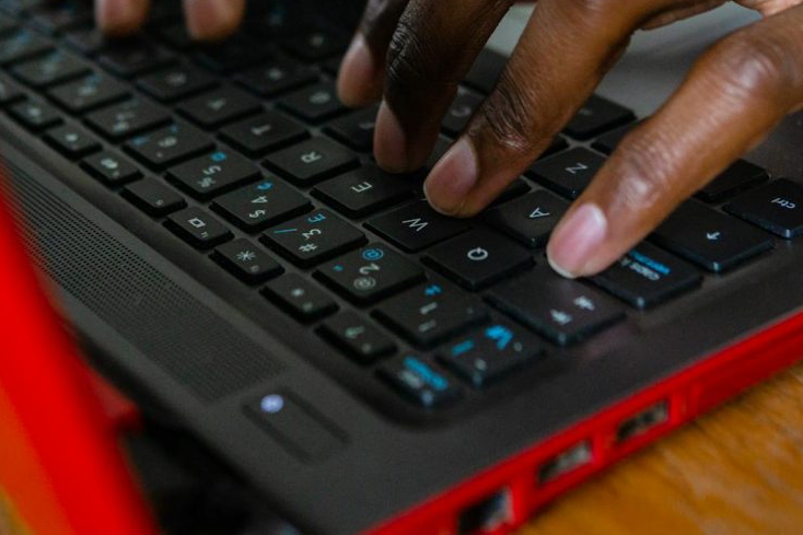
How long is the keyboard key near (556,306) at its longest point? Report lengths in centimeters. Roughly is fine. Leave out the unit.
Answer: 2
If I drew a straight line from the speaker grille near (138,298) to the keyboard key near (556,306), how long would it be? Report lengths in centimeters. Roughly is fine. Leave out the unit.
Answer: 7
